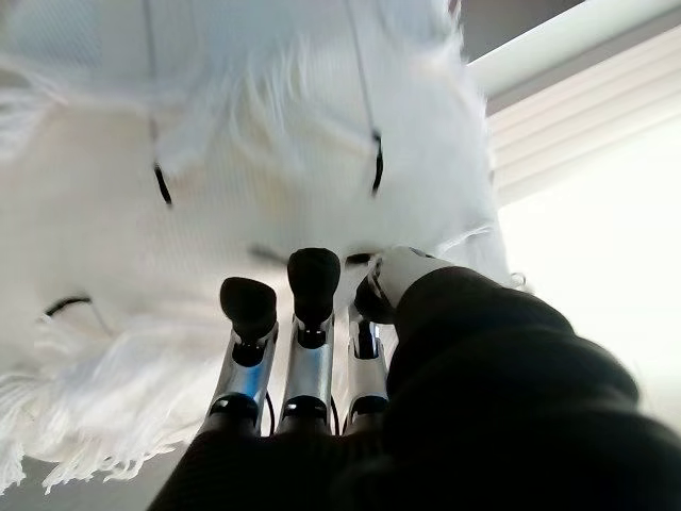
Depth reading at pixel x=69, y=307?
Approx. 0.145 m.

